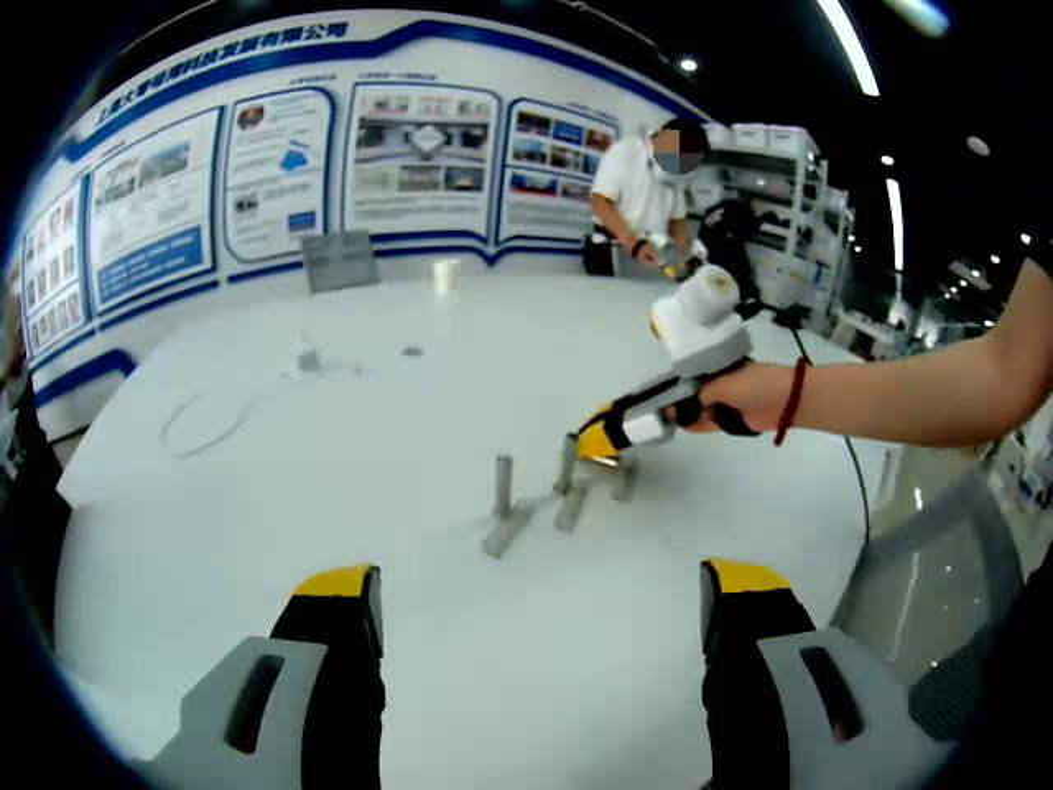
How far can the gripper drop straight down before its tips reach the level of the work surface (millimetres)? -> The tips are 106 mm up.
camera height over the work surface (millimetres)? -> The camera is at 214 mm.
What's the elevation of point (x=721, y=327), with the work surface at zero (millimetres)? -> It's 161 mm up.
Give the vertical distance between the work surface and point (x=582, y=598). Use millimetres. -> Its height is 0 mm.
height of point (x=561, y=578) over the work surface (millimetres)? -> Its height is 0 mm.
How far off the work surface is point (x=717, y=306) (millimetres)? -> It's 176 mm up.
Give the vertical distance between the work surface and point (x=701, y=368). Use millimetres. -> Its height is 127 mm.
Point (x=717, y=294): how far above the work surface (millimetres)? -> It's 184 mm up.
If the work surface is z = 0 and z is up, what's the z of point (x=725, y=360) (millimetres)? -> Its height is 138 mm.
